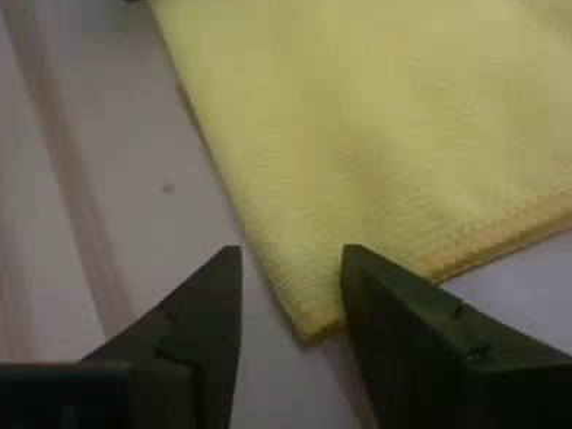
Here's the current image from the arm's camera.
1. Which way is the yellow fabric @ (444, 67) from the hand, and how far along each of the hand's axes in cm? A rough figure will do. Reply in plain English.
Should be 5 centimeters right, 4 centimeters up and 4 centimeters forward.
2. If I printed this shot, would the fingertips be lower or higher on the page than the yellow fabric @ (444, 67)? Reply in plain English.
The fingertips are lower in the shot.
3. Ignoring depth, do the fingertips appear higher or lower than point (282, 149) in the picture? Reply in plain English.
In the picture, the fingertips appear lower than point (282, 149).
